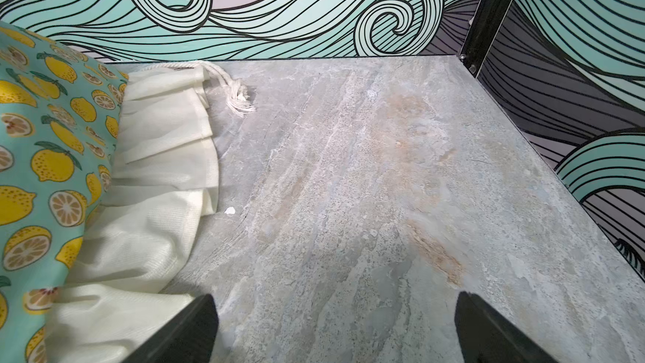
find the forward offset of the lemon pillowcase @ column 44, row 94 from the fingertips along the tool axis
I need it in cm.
11.8 cm
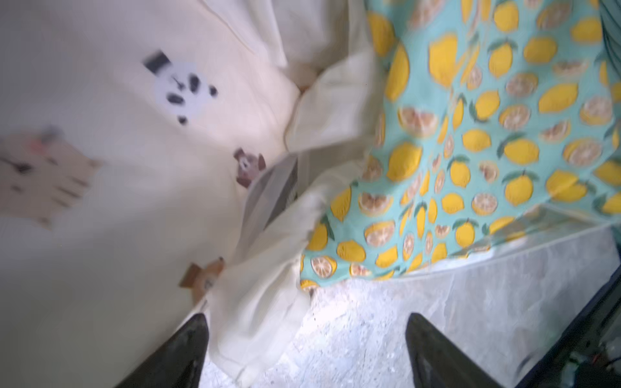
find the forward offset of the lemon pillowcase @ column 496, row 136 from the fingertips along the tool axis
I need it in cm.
11.3 cm
